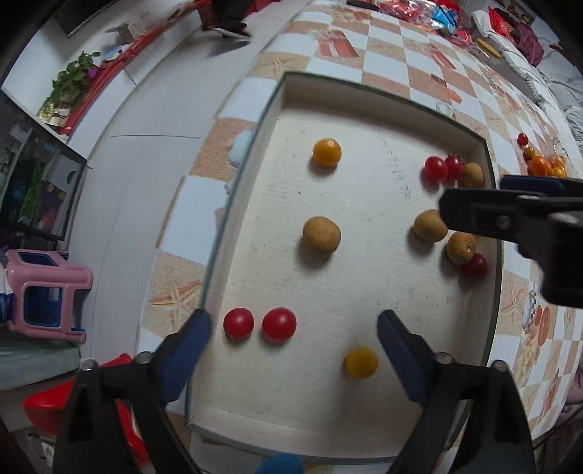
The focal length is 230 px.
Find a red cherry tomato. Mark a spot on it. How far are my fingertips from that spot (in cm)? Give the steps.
Where the fingertips would meet: at (293, 307), depth ≈ 13.1 cm
Red cherry tomato: at (280, 323), depth ≈ 12.9 cm
Ahead = object depth - fingertip depth = 12.9 - 13.1 = -0.2 cm
Right of the fingertips ≈ -0.8 cm
Down from the fingertips ≈ 0.9 cm
Distance = √(ahead² + right² + down²) = √((-0.2)² + (-0.8)² + 0.9²) = 1.2 cm
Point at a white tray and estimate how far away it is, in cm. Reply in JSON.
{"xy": [259, 397], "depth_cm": 13.6}
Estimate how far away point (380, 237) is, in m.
0.154
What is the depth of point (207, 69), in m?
0.925
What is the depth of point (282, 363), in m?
0.140
